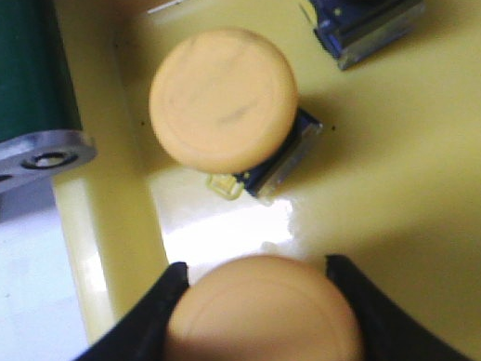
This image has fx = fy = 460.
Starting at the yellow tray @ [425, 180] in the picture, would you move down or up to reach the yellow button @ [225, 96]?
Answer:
Up.
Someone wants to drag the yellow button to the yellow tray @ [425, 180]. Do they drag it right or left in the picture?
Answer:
Right.
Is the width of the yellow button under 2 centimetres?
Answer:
Nope.
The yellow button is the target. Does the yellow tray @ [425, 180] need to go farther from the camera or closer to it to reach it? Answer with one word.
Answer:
Closer.
